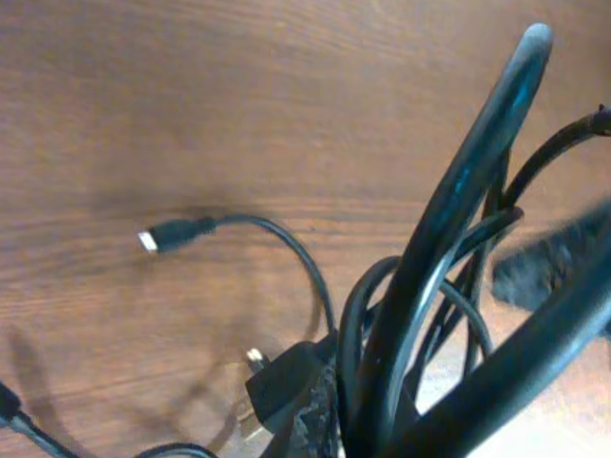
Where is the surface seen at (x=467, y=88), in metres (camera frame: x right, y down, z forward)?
(0.165, -0.143, 0.457)

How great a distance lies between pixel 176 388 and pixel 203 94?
19.0 cm

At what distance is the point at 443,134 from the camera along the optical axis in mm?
427

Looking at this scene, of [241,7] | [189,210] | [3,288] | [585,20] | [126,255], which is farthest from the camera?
[585,20]

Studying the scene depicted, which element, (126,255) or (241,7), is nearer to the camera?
(126,255)

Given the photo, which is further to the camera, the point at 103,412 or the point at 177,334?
the point at 177,334

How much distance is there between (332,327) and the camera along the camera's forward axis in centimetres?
33.0

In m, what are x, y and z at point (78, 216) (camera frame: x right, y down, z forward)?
(-0.126, -0.007, 0.280)

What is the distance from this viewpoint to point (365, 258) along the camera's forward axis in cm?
35.9

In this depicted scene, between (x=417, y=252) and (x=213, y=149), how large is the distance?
0.857 feet

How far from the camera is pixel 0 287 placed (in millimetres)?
258

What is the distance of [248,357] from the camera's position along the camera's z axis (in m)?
0.304

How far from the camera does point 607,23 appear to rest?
635 millimetres

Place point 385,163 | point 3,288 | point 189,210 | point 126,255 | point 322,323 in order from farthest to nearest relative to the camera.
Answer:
point 385,163 → point 322,323 → point 189,210 → point 126,255 → point 3,288

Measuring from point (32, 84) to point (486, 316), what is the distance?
1.227 feet

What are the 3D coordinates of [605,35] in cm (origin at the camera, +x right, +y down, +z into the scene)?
(43.7, -28.3, 62.5)

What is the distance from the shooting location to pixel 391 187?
386 millimetres

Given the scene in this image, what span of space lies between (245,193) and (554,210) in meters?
0.346

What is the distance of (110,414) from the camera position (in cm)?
26.6

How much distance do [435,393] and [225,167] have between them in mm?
234

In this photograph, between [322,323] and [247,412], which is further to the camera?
[322,323]

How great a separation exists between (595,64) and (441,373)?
19.79 inches

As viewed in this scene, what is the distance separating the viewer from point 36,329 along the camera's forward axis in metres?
0.260
